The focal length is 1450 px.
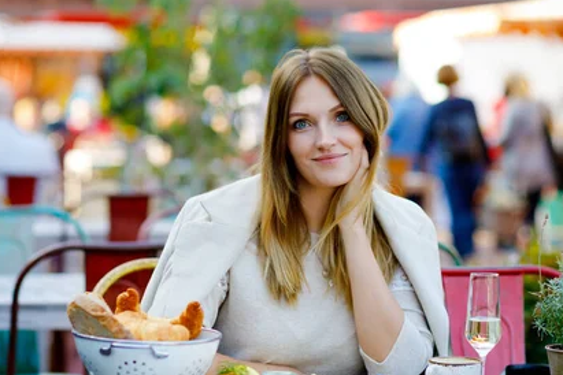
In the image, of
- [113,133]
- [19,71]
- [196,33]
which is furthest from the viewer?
[19,71]

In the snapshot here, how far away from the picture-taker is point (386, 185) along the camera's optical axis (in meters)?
3.83

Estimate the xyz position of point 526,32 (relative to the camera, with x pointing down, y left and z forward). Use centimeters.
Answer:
(-152, -239, 1410)

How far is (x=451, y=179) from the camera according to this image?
12995mm

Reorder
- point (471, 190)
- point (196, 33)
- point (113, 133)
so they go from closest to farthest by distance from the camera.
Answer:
point (196, 33), point (471, 190), point (113, 133)

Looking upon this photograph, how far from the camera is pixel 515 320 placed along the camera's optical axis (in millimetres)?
3830

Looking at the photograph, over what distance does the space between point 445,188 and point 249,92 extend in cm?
296

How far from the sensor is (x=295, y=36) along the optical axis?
1113cm

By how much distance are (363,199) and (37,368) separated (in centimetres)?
216

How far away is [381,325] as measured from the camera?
334 cm

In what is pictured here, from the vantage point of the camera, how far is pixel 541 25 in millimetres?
13521

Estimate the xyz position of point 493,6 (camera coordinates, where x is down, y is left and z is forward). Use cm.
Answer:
(-178, -208, 1414)

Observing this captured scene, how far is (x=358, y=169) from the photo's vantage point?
3440 mm

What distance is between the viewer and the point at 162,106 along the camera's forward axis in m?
10.9

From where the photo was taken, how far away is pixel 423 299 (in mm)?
3463

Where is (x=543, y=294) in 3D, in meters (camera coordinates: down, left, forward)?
(0.22, -0.54, 3.00)

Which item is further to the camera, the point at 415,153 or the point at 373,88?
the point at 415,153

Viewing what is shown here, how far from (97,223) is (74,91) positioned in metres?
14.5

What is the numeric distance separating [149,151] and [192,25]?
1474 millimetres

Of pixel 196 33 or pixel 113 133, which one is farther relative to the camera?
pixel 113 133

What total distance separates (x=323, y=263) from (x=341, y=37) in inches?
1058

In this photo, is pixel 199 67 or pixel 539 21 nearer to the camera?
pixel 199 67

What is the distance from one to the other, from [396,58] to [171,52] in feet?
65.1
